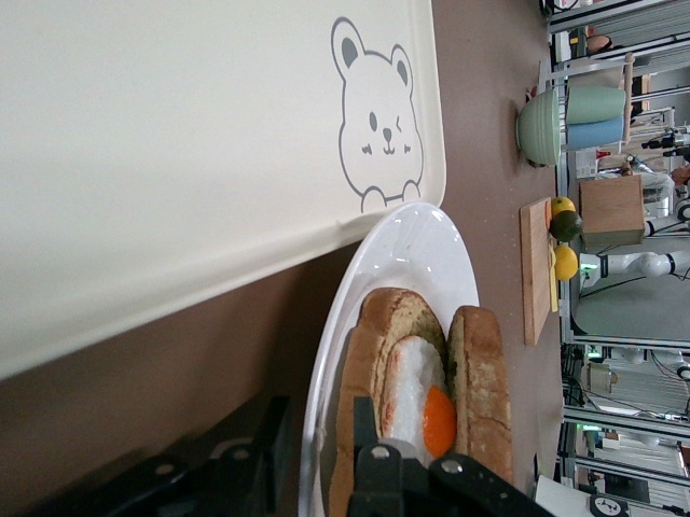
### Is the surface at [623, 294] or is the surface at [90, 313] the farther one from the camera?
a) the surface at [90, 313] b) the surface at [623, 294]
b

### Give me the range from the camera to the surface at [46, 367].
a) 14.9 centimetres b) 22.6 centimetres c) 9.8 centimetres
c

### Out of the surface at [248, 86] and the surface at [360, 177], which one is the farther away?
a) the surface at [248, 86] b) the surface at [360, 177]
b

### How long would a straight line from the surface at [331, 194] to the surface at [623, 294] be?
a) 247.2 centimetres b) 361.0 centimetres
a

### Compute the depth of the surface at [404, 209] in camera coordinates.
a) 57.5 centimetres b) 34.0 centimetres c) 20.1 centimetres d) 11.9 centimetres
c

